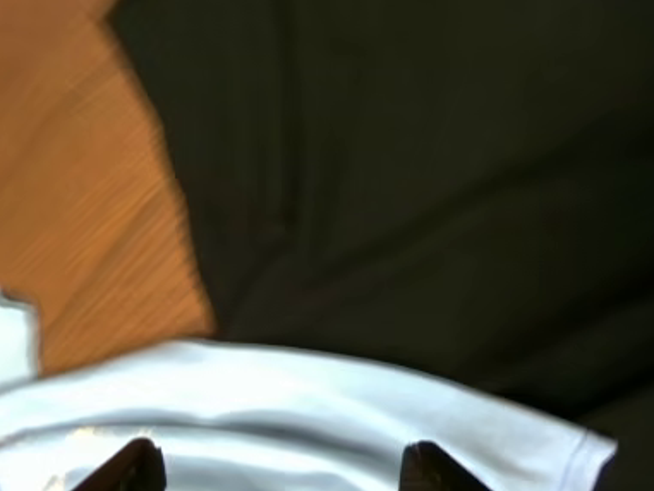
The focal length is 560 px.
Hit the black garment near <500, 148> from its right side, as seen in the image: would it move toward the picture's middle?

Yes

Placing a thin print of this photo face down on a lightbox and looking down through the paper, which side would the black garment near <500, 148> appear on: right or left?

Left

